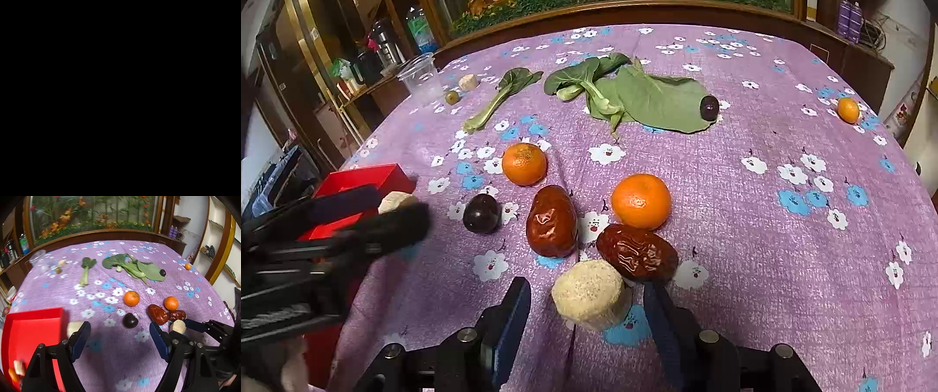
### Which one's nearer, the beige cut chunk located at <73, 328> or the dark plum located at <130, 320>? Return JSON.
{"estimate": "beige cut chunk"}

### The spot at <98, 266> or the spot at <100, 341>, farther from camera? Return JSON.
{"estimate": "spot at <98, 266>"}

### Please determine whether the spot at <91, 293> is closer to the camera than the spot at <110, 360>. Return JSON.
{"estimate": false}

### Figure out whether the spot at <157, 311> or the spot at <91, 301> is nearer the camera. Return JSON.
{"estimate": "spot at <157, 311>"}

### How distant is the beige cut chunk located at <73, 328> from the dark plum located at <130, 320> (centimeters)? Return JSON.
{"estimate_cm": 9.4}

